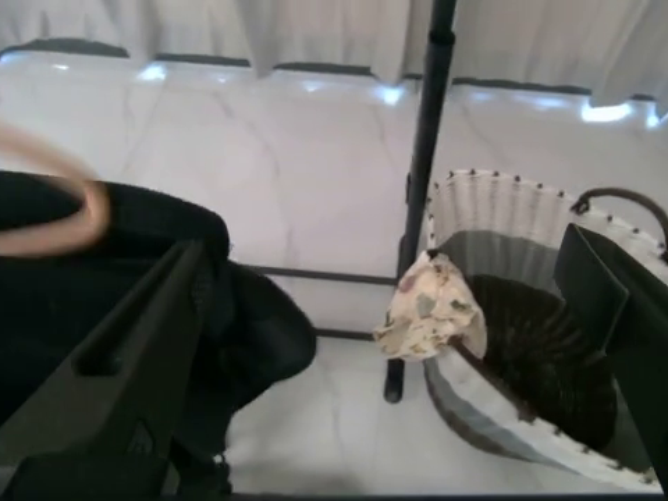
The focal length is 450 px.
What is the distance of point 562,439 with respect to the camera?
1.668 ft

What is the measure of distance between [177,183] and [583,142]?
116.2 centimetres

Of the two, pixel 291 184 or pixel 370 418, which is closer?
pixel 370 418

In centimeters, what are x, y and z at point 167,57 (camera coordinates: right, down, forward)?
(-53.9, -62.7, 148.9)

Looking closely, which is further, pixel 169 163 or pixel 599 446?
pixel 169 163

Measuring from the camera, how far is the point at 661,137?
1.25 metres

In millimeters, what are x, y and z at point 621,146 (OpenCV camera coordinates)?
(826, -298, 1243)

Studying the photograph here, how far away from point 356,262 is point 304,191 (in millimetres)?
262

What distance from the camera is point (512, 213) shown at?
0.74 m

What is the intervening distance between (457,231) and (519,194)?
144mm

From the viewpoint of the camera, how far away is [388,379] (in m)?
0.97

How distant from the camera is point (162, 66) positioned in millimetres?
1491

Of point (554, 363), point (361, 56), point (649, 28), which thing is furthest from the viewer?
point (361, 56)

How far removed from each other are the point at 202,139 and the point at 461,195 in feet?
2.90

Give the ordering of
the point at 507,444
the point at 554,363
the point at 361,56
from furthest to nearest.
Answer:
1. the point at 361,56
2. the point at 554,363
3. the point at 507,444

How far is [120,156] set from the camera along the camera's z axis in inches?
52.56

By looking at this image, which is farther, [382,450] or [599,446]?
[382,450]

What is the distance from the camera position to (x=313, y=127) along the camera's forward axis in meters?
1.34

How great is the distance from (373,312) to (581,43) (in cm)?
93.2

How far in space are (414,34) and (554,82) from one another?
46.0cm

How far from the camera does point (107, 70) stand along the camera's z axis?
1.50 metres

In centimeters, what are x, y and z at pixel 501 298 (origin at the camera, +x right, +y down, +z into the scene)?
(35.0, 10.0, 92.2)

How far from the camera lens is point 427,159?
55.9cm
